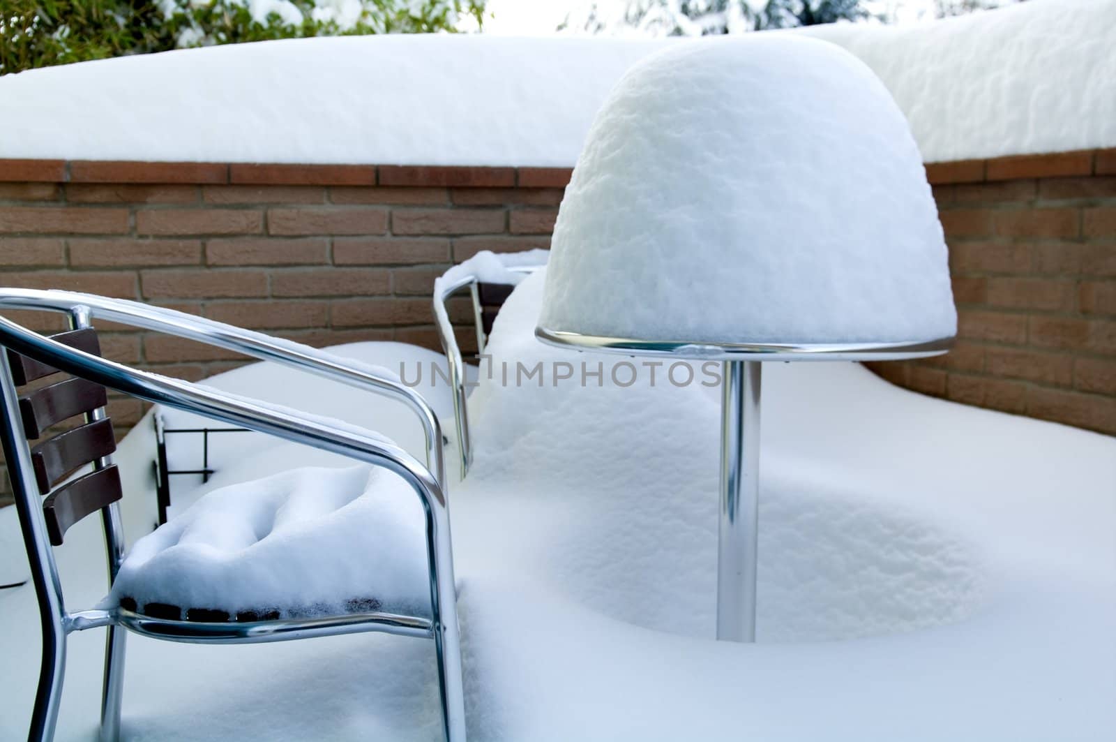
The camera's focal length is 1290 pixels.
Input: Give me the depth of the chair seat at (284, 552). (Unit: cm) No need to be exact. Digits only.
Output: 155
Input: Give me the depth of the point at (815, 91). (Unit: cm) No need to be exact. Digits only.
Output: 164
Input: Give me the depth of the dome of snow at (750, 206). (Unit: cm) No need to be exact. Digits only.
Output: 160
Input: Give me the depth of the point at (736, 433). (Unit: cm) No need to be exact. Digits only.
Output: 179
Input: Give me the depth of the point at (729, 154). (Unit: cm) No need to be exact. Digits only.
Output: 162
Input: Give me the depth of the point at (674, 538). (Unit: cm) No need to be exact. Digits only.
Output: 218
